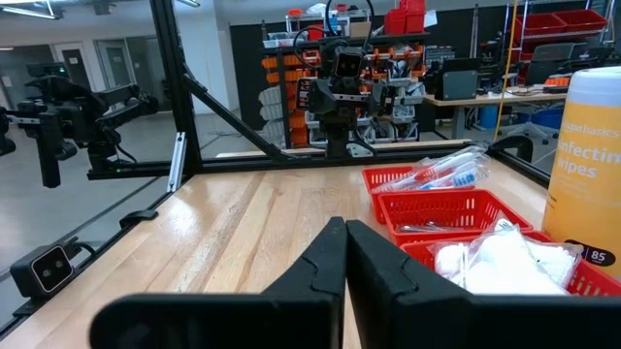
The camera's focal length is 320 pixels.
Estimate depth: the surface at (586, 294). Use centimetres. roughly 28.2 cm
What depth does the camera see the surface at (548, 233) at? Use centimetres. roughly 36.2 cm
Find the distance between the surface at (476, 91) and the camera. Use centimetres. roughly 226.2 cm
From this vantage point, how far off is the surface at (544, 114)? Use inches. roughly 129.8 in
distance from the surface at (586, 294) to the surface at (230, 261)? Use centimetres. roughly 38.5 cm
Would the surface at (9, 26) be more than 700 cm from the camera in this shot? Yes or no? no
